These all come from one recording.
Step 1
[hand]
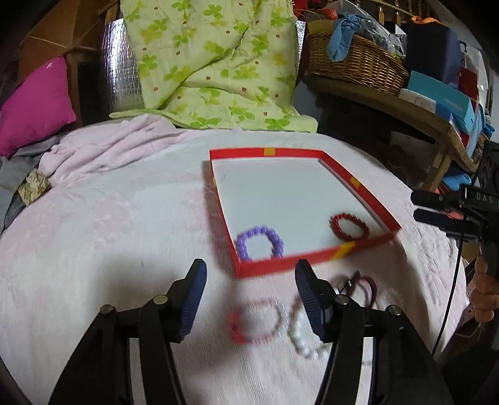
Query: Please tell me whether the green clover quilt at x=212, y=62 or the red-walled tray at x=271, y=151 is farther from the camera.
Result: the green clover quilt
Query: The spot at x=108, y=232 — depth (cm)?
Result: around 21 cm
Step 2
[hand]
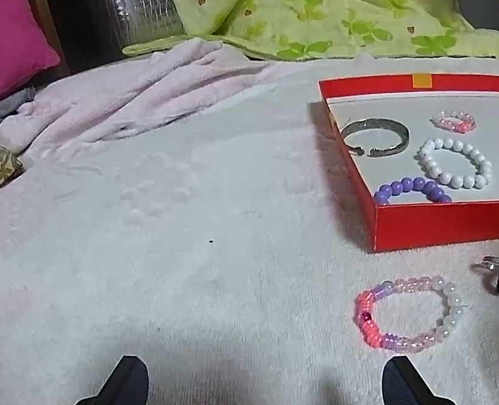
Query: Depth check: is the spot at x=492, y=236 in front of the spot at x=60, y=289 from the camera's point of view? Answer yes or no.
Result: yes
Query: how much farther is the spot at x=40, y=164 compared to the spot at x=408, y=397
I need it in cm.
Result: around 43 cm
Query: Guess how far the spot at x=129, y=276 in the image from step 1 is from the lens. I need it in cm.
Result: around 17 cm
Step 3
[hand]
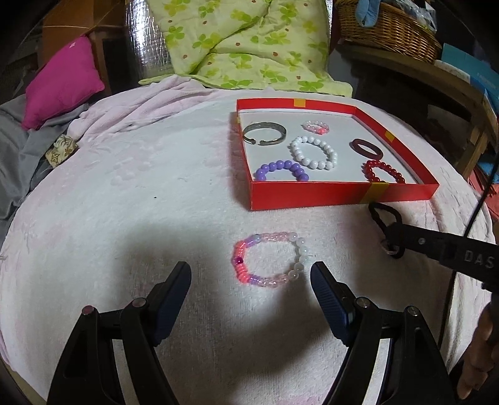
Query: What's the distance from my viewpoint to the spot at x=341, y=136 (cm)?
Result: around 27 cm
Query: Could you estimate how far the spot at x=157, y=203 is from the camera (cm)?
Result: around 18 cm
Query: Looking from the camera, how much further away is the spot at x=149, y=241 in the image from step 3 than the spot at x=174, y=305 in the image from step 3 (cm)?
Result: around 7 cm
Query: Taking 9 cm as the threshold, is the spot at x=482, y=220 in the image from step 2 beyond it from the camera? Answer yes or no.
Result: yes
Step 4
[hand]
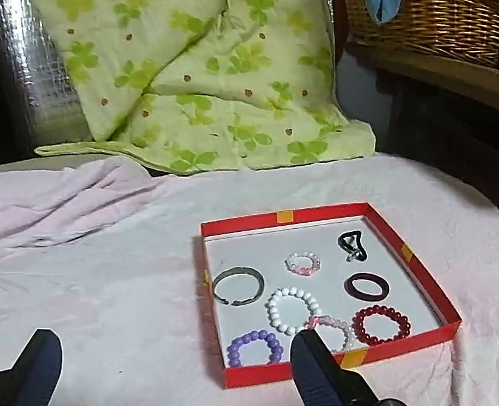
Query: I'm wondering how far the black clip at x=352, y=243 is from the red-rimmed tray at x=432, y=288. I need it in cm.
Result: around 14 cm
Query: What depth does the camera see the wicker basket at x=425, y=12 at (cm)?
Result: around 68 cm
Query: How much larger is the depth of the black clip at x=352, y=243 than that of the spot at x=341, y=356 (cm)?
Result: around 20 cm
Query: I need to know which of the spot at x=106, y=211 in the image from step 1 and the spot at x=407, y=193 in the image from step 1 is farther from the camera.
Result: the spot at x=407, y=193 in the image from step 1
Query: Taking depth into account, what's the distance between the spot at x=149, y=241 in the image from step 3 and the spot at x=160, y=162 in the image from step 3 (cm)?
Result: around 13 cm
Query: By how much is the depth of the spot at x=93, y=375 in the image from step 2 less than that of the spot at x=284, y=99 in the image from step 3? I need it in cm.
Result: 15 cm
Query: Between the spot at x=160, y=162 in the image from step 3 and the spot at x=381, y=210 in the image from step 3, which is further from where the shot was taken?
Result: the spot at x=160, y=162 in the image from step 3
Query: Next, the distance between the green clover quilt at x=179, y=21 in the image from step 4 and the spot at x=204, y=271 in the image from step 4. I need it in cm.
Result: around 70 cm
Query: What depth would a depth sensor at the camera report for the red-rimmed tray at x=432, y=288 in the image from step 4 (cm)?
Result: around 41 cm
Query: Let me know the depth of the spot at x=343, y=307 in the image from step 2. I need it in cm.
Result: around 19 cm
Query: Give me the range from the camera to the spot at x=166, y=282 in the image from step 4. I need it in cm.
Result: around 46 cm
